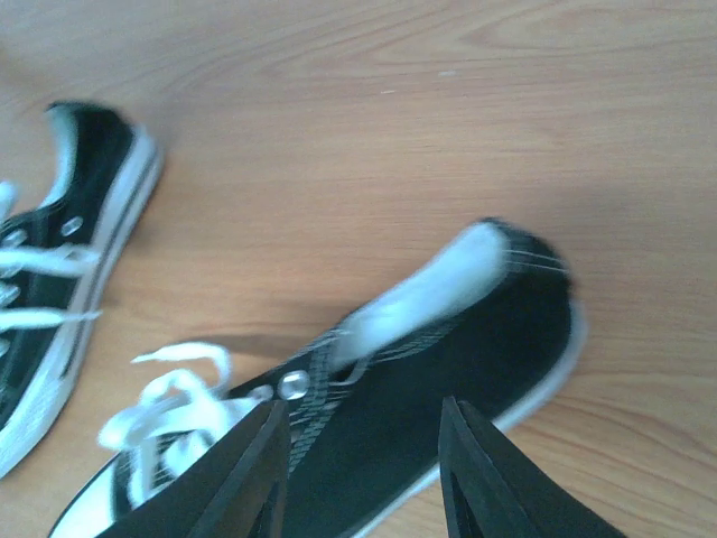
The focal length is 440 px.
If the centre marker had to be moved to sit on the white sole near (48, 391), should the marker go right or left?
=> left
Which edge of the photo, right or left, is the shoe near (61, 249) nearer to?
=> left
If the picture were flipped upside down, would the shoe near (61, 249) be above the white sole near (48, 391)?
=> no
